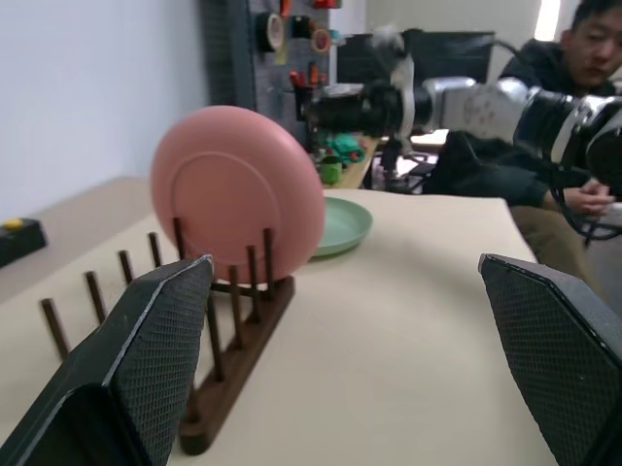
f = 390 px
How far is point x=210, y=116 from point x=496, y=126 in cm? 28.7 cm
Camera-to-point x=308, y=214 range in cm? 32.9 cm
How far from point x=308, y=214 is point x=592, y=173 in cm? 25.4 cm
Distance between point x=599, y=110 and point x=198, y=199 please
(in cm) 36.0 cm
